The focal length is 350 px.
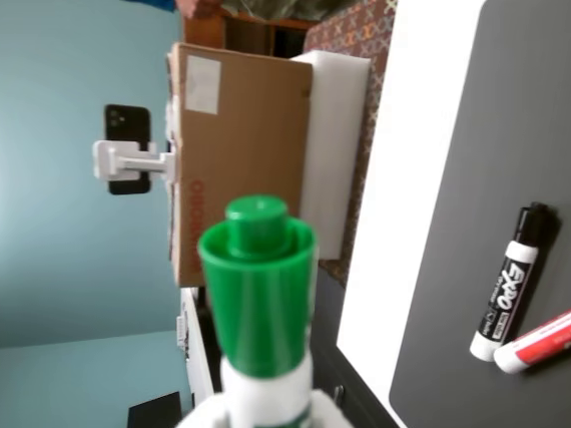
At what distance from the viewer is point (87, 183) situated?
262.5 centimetres

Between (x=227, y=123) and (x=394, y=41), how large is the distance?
1.075 feet

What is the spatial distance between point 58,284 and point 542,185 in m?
3.34

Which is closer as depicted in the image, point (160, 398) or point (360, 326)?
point (360, 326)

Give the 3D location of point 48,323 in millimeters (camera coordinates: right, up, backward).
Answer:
(-2030, -936, -2905)

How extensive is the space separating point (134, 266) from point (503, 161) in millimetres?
3117

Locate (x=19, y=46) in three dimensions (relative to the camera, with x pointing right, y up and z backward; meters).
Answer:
(-1.707, 1.075, -2.221)

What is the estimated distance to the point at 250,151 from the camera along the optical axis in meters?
0.67

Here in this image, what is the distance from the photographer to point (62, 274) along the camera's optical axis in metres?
2.80

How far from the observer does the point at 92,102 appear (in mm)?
2460

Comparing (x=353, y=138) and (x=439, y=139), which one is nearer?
(x=439, y=139)

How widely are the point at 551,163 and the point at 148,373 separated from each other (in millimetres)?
3245

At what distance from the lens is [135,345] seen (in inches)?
123.92

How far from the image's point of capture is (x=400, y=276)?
1.265ft

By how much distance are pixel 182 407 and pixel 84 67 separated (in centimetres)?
254.1

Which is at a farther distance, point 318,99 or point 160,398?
point 160,398

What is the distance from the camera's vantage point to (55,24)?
7.375ft

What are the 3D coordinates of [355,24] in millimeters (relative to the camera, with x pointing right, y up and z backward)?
(136, 371, -706)

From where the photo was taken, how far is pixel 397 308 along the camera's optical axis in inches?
15.34

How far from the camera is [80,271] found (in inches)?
111.77

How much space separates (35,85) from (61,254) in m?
1.26

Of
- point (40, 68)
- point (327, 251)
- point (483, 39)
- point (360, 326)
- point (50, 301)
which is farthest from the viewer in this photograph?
point (50, 301)

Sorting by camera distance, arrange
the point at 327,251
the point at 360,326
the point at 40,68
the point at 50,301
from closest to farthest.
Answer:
1. the point at 360,326
2. the point at 327,251
3. the point at 40,68
4. the point at 50,301
